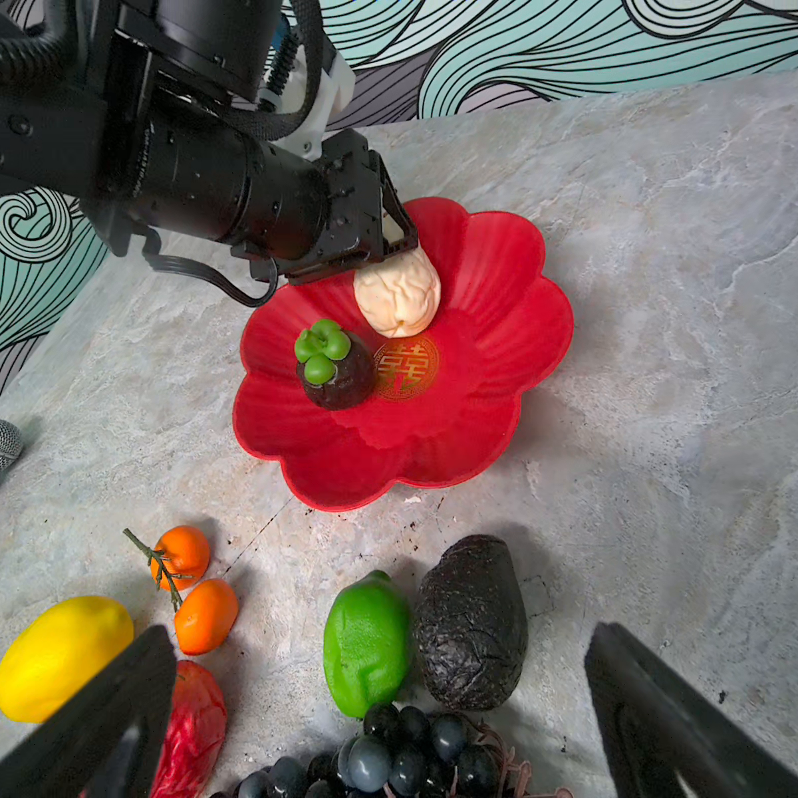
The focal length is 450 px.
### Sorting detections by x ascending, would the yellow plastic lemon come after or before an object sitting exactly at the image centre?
before

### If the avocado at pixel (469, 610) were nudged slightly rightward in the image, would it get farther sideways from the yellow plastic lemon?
yes

